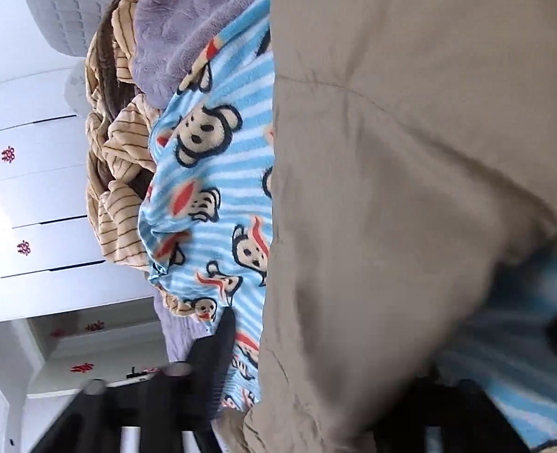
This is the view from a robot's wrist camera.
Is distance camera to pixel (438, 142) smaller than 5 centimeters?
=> no
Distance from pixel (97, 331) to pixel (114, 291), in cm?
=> 196.4 centimeters
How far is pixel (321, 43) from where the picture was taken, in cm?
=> 10.4 centimeters
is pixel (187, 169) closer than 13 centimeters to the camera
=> no
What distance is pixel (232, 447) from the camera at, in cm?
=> 37.7 centimeters
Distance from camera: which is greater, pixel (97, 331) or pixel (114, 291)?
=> pixel (97, 331)
